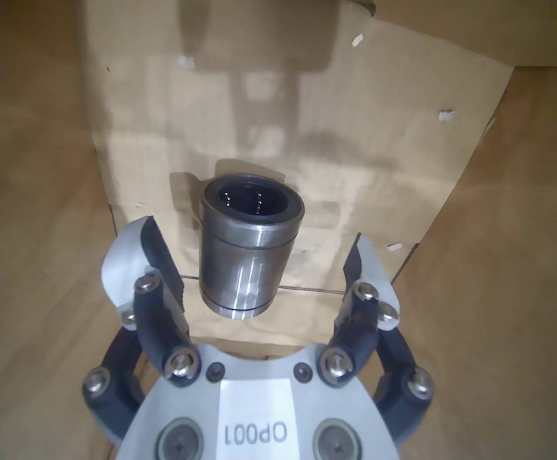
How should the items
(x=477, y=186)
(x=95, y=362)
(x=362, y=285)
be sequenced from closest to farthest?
(x=362, y=285)
(x=477, y=186)
(x=95, y=362)

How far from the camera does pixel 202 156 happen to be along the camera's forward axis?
119 millimetres

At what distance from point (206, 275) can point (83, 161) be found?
92 millimetres

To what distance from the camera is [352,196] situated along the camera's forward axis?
0.131m

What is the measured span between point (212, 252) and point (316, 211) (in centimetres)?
7.5

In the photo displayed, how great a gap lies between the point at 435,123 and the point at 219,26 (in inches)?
4.66

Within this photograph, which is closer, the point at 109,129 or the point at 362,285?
the point at 362,285

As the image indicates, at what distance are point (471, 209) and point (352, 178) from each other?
69 mm

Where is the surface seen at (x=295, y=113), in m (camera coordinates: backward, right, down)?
(-0.106, 0.016, -0.059)

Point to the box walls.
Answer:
(488,245)

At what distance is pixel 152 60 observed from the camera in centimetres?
9.4

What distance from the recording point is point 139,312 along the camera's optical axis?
0.074m

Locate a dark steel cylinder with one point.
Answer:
(249, 245)

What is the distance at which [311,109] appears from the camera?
0.346 ft

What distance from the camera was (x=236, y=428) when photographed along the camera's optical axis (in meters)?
0.048

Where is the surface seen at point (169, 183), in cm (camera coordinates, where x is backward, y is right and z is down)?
(-12.8, -5.9, -2.7)

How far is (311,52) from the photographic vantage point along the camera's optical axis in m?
0.092

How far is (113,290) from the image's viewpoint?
0.085 metres

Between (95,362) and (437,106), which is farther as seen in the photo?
(95,362)
